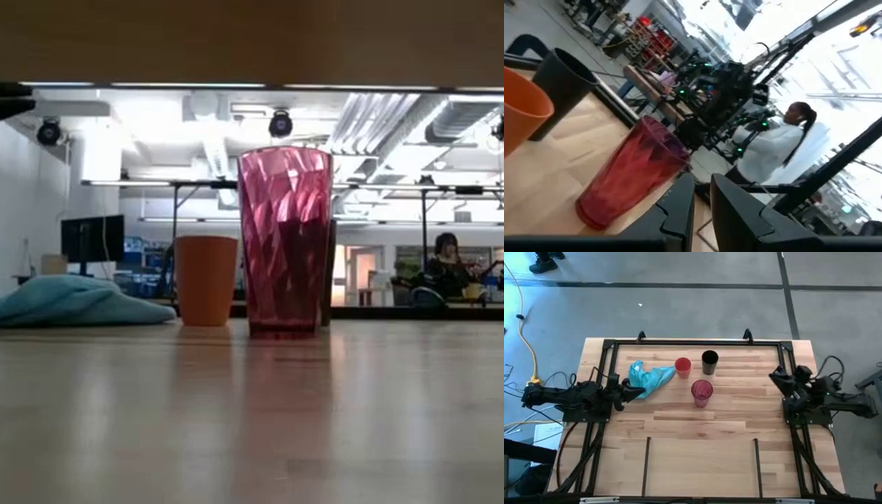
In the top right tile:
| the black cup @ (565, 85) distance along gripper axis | 25.3 cm |
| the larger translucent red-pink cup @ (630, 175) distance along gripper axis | 18.0 cm |
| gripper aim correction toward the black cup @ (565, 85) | left 17.2 cm; up 1.1 cm |
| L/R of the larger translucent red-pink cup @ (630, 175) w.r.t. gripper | left |
